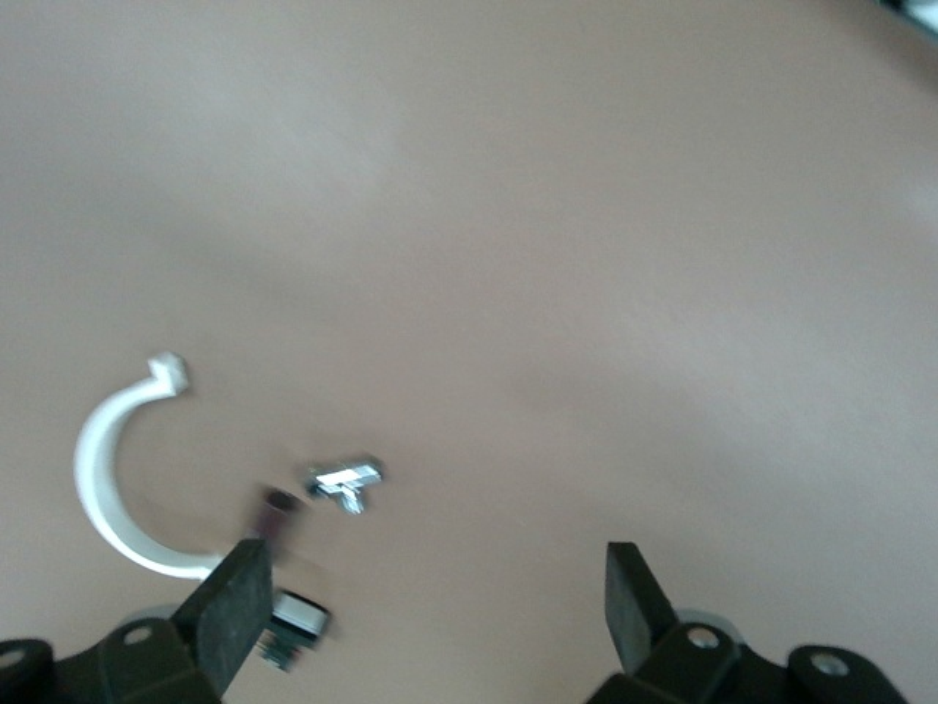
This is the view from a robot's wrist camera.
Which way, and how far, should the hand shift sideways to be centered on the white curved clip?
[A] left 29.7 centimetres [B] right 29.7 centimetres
A

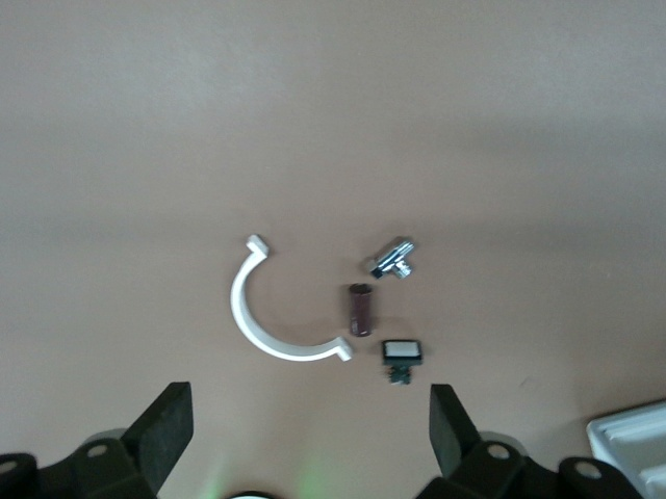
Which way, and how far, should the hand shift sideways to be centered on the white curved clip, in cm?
right 1.3 centimetres

